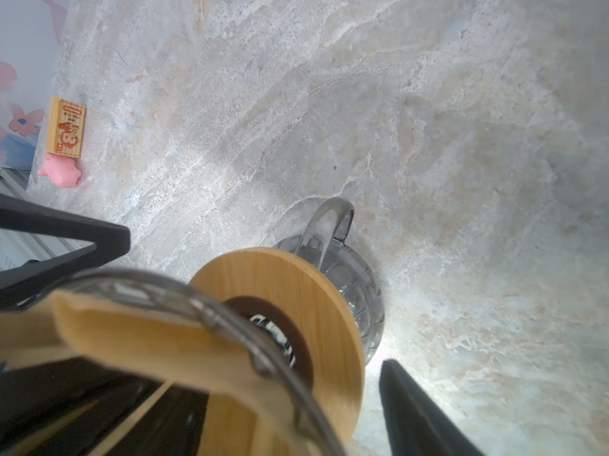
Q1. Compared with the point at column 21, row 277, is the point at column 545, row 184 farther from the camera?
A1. yes

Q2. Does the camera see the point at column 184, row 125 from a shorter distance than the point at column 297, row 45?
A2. no

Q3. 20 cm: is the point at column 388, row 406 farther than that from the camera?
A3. no

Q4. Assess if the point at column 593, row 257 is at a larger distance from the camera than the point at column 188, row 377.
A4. yes

